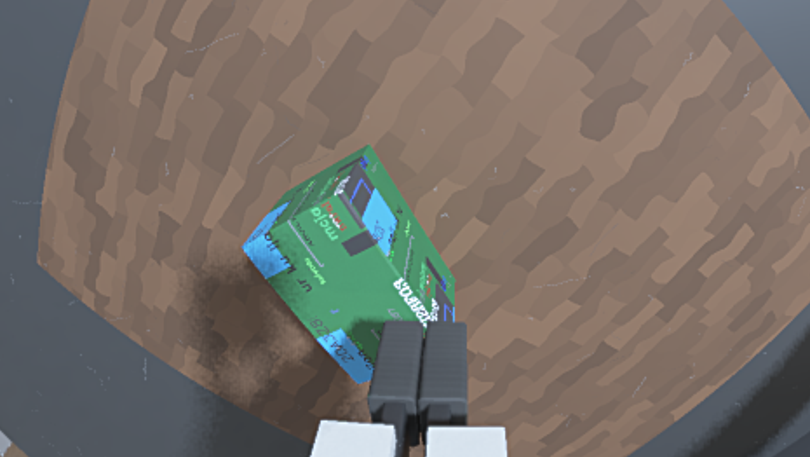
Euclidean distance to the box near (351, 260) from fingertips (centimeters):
3.9
